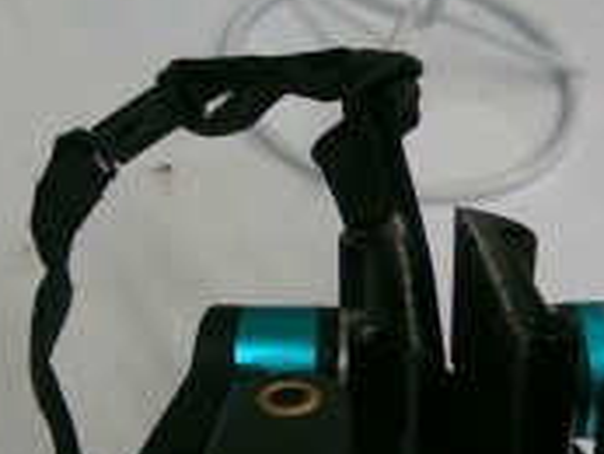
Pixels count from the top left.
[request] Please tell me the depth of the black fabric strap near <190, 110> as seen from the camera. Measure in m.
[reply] 0.156
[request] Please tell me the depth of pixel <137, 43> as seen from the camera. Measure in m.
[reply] 0.293
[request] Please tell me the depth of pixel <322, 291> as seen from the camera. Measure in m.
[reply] 0.221
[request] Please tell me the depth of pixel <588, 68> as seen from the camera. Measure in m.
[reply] 0.303
